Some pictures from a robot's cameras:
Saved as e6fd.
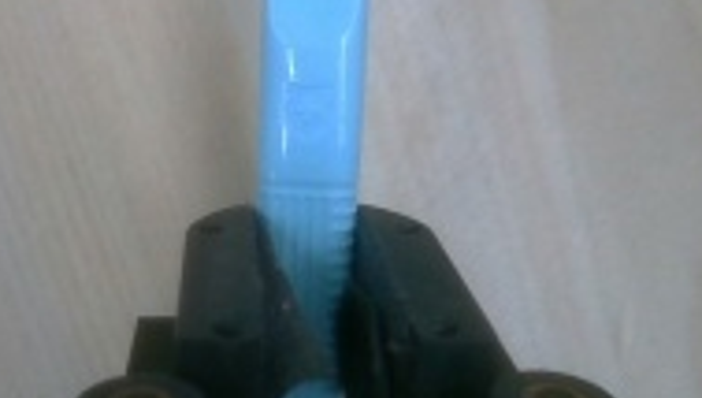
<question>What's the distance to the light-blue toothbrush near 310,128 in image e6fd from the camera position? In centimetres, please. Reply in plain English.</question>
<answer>7.6 centimetres or so.</answer>
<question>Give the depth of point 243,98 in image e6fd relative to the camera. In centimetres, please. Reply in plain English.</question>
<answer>Roughly 13.5 centimetres.</answer>
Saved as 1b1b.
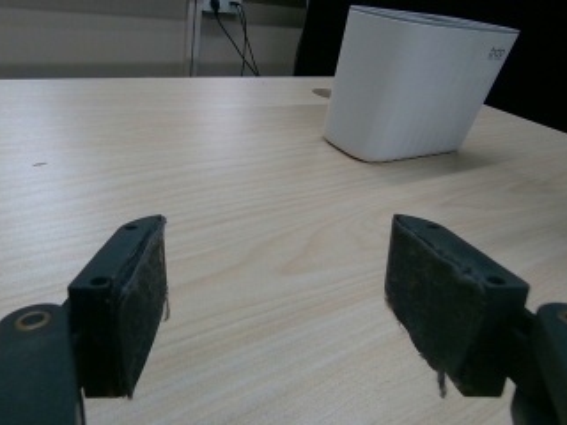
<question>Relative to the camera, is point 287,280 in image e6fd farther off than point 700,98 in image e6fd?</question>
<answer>no</answer>
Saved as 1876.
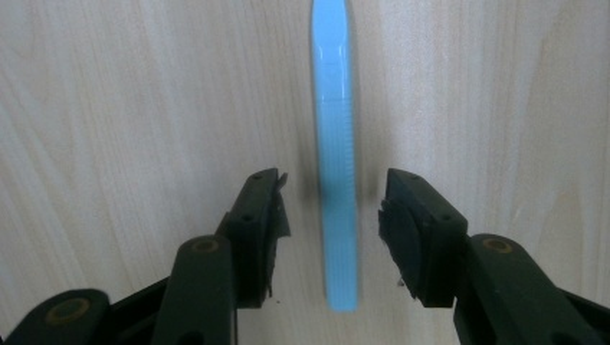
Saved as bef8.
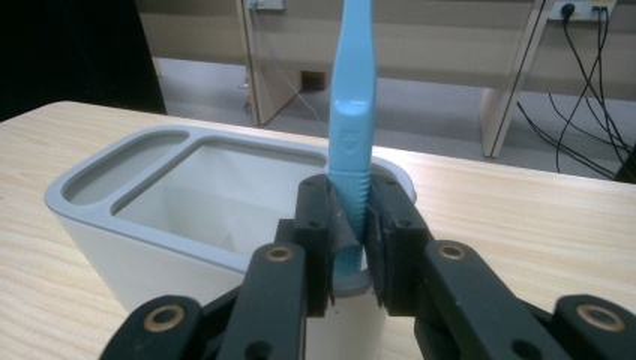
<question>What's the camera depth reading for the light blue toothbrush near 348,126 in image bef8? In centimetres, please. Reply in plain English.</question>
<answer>Roughly 8.3 centimetres.</answer>
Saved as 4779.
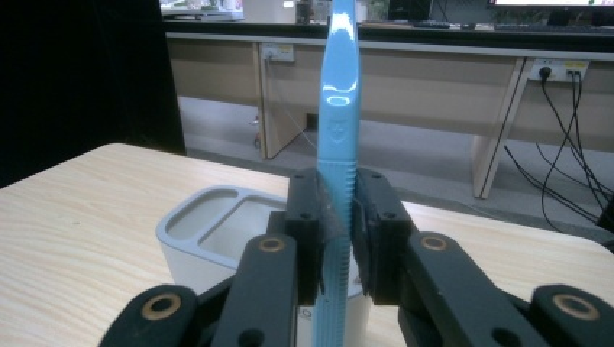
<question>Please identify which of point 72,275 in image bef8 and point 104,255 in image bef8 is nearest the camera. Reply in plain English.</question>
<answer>Looks like point 104,255 in image bef8.</answer>
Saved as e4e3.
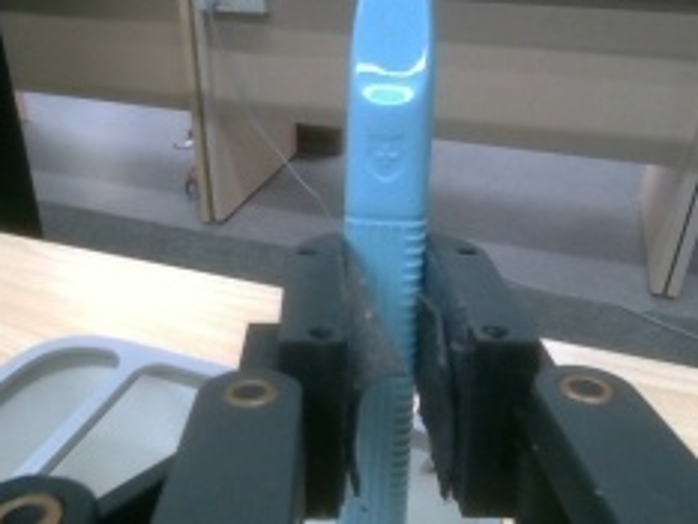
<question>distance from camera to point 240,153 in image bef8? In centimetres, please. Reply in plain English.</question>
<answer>Close to 17.6 centimetres.</answer>
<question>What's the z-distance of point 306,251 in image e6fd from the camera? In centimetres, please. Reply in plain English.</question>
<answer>Looks like 8.2 centimetres.</answer>
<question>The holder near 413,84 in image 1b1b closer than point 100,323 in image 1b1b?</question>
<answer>no</answer>
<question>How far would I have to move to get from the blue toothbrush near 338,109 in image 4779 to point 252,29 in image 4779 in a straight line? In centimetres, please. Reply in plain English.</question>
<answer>135.1 centimetres</answer>
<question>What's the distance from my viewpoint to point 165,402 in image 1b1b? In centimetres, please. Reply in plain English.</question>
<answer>About 12.9 centimetres.</answer>
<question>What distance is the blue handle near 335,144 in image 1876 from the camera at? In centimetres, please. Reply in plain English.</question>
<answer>Maybe 11.8 centimetres.</answer>
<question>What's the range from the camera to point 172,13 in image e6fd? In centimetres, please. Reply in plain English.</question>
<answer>Maybe 13.2 centimetres.</answer>
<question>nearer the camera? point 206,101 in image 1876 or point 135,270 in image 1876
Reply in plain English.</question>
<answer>Going with point 206,101 in image 1876.</answer>
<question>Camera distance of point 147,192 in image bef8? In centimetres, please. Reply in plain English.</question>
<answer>Maybe 14.6 centimetres.</answer>
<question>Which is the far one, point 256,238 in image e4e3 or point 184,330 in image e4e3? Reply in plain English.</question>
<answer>Point 256,238 in image e4e3, it's more distant.</answer>
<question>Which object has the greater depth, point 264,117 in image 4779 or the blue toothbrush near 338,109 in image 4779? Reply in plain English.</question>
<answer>It would be point 264,117 in image 4779.</answer>
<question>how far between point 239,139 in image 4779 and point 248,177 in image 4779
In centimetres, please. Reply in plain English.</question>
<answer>Best guess: 157.3 centimetres.</answer>
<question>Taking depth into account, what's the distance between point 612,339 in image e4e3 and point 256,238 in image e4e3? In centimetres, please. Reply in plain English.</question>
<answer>Somewhere around 85.2 centimetres.</answer>
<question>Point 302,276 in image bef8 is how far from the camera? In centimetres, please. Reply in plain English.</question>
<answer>I'd say 6.1 centimetres.</answer>
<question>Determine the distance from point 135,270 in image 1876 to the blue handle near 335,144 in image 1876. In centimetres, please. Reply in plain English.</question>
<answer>Approximately 10.7 centimetres.</answer>
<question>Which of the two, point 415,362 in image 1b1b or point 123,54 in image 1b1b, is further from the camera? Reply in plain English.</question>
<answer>That's point 123,54 in image 1b1b.</answer>
